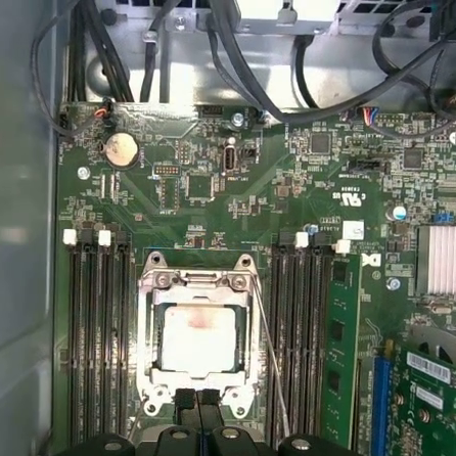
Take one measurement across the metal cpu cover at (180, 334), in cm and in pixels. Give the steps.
Real size ≈ 7.5 cm
Edge pixels: (137, 333), (258, 336)
Size in pixels = √((258 − 137)² + (336 − 333)²) = 121 px
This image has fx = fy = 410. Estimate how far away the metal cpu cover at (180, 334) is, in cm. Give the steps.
Distance from the camera = focal length × real size / size in pixels = 410 × 7.5 / 121 = 25.4 cm
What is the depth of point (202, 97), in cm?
26.4
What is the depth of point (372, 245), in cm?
25.1
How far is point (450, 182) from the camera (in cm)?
25.0
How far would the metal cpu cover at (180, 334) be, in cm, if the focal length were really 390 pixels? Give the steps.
Distance from the camera = focal length × real size / size in pixels = 390 × 7.5 / 121 = 24.2 cm
